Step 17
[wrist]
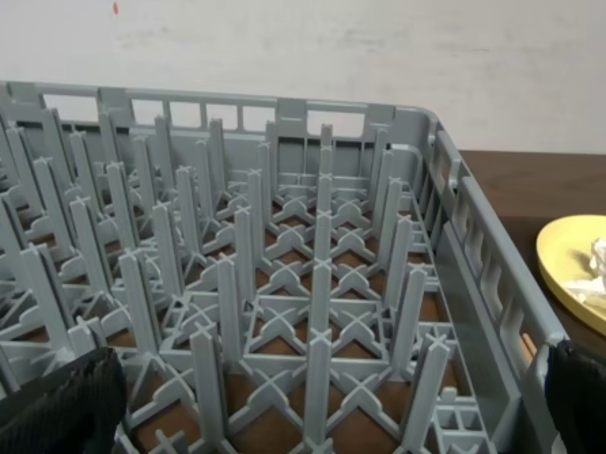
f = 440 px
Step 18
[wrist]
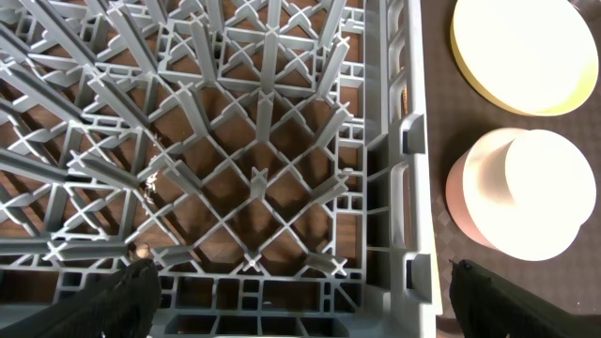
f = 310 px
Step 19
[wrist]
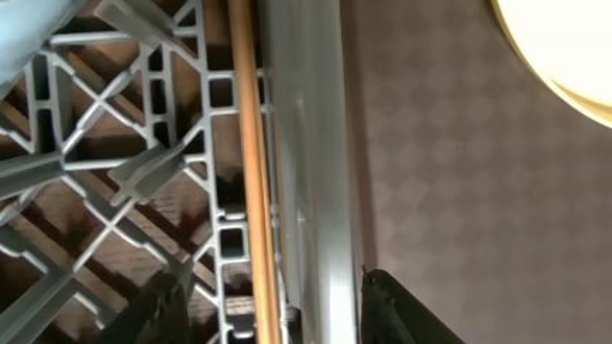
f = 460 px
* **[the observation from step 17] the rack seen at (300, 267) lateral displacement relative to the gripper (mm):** left by 23
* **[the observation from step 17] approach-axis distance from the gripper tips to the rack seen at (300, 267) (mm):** 229
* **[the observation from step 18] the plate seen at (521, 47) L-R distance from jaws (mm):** right by 260
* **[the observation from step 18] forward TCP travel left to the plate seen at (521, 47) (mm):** 316
